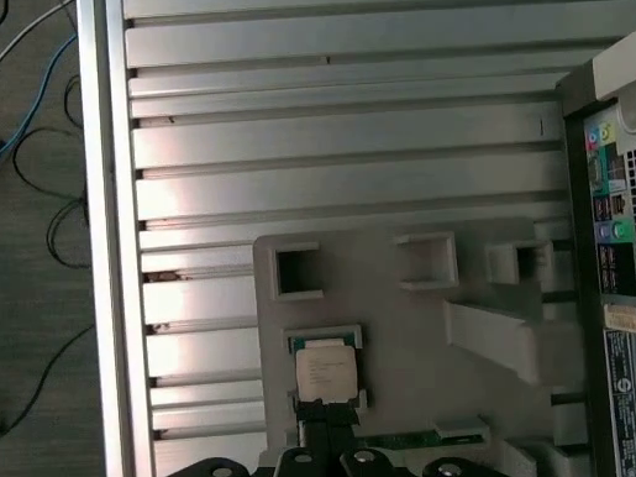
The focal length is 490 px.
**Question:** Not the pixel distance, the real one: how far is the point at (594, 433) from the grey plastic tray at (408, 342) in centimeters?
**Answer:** 15.5 cm

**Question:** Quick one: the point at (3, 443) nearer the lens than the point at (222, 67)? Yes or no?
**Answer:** no

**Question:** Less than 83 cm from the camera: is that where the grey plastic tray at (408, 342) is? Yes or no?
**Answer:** yes

